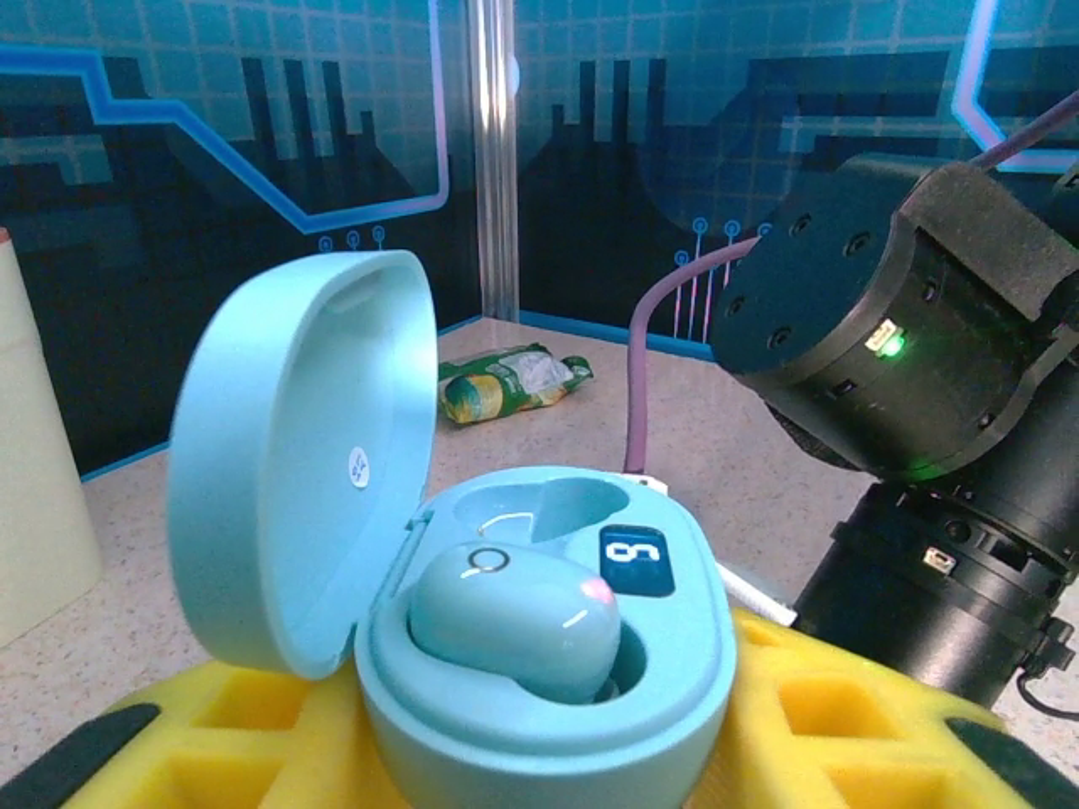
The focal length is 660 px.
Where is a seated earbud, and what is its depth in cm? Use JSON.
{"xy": [515, 616], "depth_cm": 6.0}
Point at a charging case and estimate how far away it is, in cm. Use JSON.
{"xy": [557, 708], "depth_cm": 5.5}
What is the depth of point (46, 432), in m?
0.34
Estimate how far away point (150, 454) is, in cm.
54.8
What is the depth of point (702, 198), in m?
0.72
